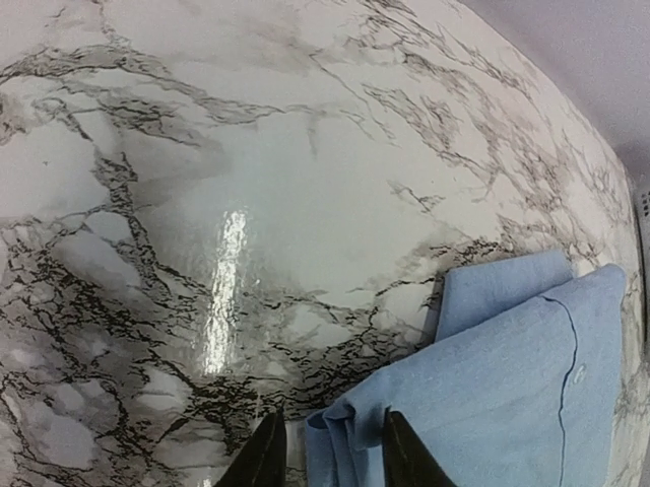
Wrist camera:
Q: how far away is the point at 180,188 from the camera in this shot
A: Approximately 118 mm
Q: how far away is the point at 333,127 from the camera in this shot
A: Approximately 153 mm
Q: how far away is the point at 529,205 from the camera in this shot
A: Approximately 223 mm
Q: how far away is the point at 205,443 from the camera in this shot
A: Approximately 107 mm
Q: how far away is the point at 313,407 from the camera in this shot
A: Approximately 129 mm
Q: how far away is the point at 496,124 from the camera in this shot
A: Approximately 219 mm
